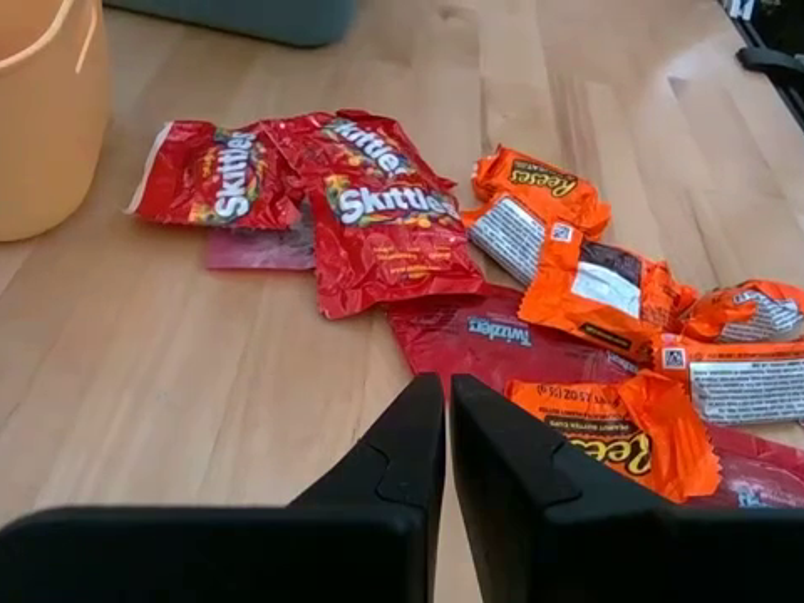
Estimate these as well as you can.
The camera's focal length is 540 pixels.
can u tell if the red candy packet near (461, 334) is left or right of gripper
right
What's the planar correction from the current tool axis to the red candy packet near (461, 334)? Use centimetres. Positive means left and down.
(-1.3, 2.8)
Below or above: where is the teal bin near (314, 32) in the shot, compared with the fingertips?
Above
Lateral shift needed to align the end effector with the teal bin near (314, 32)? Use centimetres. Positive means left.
6.5
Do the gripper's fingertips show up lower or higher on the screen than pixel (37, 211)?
Lower
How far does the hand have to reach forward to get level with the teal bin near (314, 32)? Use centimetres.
27.1
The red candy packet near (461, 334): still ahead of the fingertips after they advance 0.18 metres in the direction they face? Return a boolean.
False
